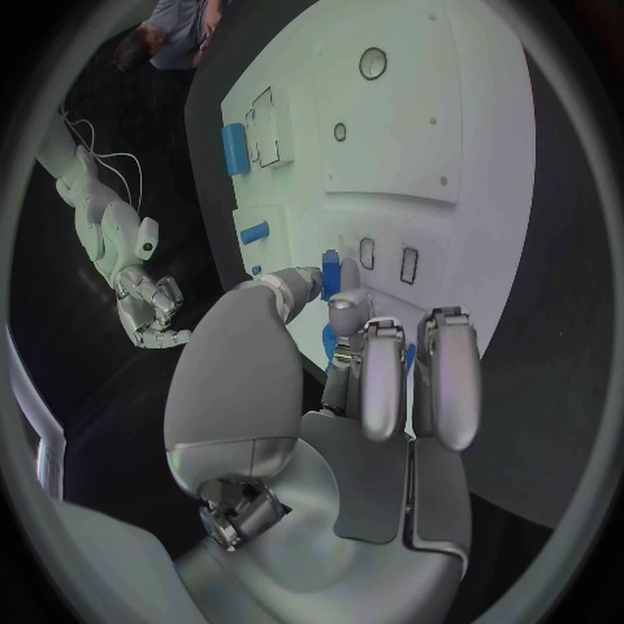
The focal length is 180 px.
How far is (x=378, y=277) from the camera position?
144 millimetres

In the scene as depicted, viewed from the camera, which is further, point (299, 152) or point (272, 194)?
point (272, 194)

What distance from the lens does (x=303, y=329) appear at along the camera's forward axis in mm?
281

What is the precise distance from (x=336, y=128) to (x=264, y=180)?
0.394 feet

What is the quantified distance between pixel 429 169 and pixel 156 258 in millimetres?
819

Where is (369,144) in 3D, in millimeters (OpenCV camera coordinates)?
(40, -97, 103)

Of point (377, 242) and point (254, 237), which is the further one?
point (254, 237)

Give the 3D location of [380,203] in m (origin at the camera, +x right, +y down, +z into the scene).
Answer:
(0.051, -0.068, 0.123)

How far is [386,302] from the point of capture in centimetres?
15.5

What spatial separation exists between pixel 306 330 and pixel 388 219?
188mm

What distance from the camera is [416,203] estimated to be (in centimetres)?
10.5

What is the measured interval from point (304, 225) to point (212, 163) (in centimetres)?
28.2

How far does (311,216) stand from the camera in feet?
0.573

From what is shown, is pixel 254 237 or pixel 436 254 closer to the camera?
pixel 436 254

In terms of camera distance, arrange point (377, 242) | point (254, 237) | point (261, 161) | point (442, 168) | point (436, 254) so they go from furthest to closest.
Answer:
point (254, 237) → point (261, 161) → point (377, 242) → point (436, 254) → point (442, 168)

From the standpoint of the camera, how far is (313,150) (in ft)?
0.462

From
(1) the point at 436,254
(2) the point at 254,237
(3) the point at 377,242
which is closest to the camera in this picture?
(1) the point at 436,254

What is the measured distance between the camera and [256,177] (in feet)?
0.680

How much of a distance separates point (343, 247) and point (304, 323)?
13.5 cm

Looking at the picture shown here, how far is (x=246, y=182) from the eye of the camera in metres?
0.225

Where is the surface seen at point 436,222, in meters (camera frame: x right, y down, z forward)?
(0.083, -0.050, 0.100)

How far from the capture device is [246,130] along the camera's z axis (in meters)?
0.179

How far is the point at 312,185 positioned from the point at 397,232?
91 mm
